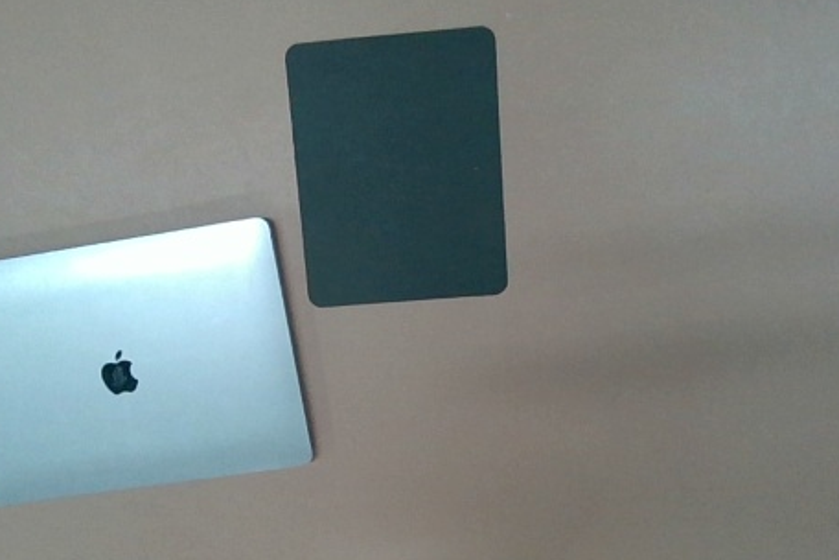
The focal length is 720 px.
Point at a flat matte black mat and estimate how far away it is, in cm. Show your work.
Location: (398, 166)
Edge pixels: (389, 35), (409, 301)
Size in pixels = √((409 − 389)² + (301 − 35)²) = 267 px
Actual size ≈ 21.0 cm
Depth = focal length × actual size / size in pixels = 720 × 21.0 / 267 = 56.6 cm
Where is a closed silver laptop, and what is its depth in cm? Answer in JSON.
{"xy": [116, 361], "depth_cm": 60.3}
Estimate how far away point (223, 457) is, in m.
0.617
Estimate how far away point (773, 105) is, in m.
0.556
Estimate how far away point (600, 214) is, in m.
0.575
